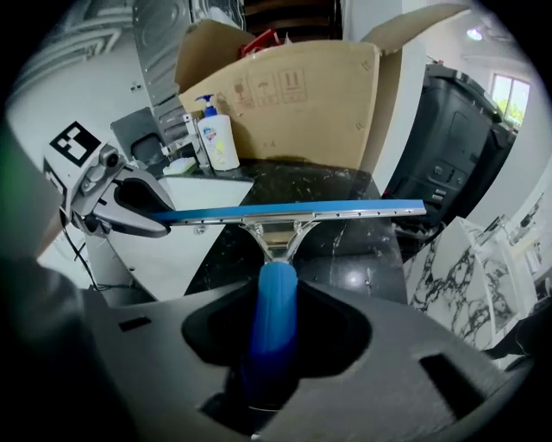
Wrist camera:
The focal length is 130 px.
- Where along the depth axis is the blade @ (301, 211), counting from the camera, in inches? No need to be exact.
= 5
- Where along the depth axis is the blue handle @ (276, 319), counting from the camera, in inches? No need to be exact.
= 3
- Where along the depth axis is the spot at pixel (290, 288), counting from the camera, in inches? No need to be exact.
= 3
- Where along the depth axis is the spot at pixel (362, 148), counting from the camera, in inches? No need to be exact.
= 10
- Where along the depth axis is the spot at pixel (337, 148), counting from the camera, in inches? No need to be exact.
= 11
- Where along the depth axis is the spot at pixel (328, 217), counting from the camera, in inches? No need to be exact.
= 5
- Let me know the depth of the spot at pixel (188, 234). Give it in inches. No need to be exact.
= 8
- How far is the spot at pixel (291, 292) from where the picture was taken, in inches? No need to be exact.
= 3
